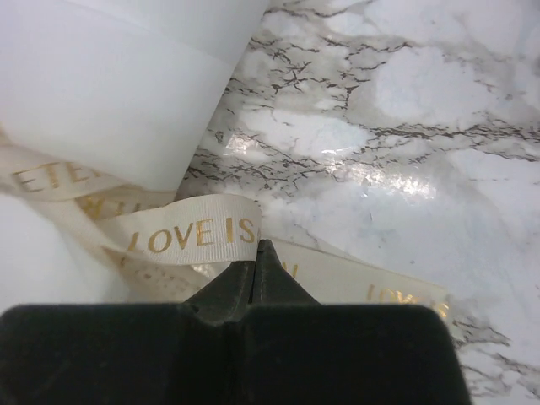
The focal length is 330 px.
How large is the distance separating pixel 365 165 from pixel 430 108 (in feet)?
0.160

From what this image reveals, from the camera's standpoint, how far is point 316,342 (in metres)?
0.032

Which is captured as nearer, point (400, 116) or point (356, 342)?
point (356, 342)

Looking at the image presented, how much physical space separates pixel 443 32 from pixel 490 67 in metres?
0.033

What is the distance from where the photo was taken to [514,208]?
0.616 feet

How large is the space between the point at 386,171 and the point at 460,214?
0.049 meters

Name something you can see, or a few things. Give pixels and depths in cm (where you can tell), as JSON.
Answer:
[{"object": "gold-lettered ribbon", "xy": [194, 228], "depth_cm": 14.1}, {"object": "white paper cone", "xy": [118, 84]}]

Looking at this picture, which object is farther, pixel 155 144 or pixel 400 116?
pixel 400 116

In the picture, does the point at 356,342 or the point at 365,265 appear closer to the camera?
the point at 356,342

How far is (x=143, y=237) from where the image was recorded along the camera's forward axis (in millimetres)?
147

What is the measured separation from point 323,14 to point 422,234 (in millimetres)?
138

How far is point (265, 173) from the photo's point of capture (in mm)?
193

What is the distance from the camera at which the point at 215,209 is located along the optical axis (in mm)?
143

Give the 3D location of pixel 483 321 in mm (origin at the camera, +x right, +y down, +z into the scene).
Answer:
(124, 69, 192)

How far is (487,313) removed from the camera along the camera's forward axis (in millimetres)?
192

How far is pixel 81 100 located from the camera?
13.8 cm

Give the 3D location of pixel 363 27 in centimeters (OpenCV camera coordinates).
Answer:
(5.1, -10.0, 18.6)

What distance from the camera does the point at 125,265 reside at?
15.2 cm
